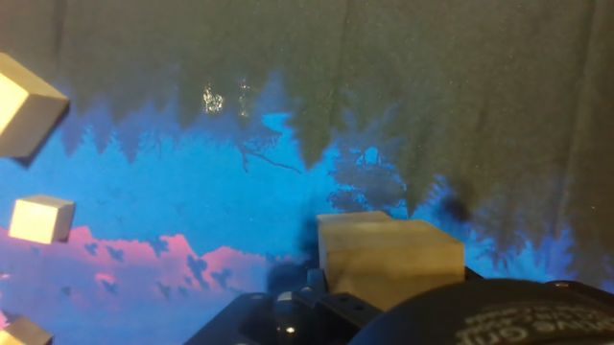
what is distance of point x=177, y=242 to the camera
Looks like 364 mm.
Quick sanity check: point x=591, y=85 more than 200 mm out from the camera?
yes
What distance separates point x=115, y=183 from the camera?
357 mm.
Range to point x=272, y=192?
Roughly 370 mm from the viewpoint.
Guess how far point x=152, y=287 is from the lens.
Approximately 362 mm.
camera to point x=161, y=226 distance pls
Roughly 362 mm from the viewpoint.
